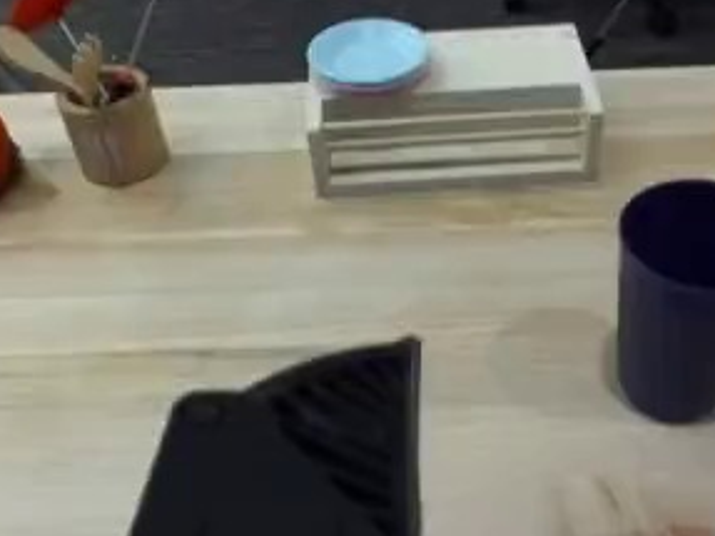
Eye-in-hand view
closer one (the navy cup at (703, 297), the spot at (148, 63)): the navy cup at (703, 297)
